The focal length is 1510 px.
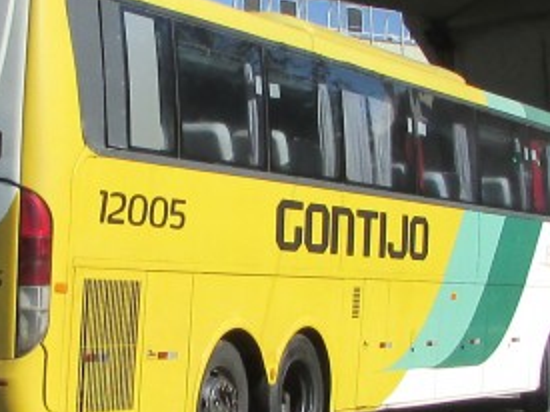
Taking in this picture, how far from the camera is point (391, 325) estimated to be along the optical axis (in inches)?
513

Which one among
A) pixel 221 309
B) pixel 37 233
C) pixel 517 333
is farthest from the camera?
pixel 517 333

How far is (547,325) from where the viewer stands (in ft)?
54.1

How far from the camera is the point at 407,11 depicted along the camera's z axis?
34772 millimetres

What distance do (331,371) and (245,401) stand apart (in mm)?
1363

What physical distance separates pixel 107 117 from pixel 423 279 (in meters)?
5.02

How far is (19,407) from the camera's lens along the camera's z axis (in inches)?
336

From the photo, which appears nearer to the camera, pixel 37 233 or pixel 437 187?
pixel 37 233

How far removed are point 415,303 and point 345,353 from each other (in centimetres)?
141

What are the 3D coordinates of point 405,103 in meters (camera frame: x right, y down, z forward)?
(1.12, -0.89, 13.17)

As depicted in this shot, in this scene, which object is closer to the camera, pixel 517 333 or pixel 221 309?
pixel 221 309

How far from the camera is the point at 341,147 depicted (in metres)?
12.0

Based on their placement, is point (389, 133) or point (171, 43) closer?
point (171, 43)

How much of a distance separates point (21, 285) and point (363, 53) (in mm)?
4940

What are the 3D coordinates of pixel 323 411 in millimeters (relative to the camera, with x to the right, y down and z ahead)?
(366, 1581, 11794)

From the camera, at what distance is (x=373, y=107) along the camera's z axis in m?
12.6

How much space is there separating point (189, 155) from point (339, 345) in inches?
108

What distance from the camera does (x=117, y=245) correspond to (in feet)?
30.4

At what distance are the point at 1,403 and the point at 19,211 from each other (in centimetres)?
110

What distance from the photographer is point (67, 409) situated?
880 cm

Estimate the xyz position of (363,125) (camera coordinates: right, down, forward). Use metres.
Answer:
(0.72, -0.66, 12.42)

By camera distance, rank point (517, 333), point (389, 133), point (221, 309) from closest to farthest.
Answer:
point (221, 309)
point (389, 133)
point (517, 333)

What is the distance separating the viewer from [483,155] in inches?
578
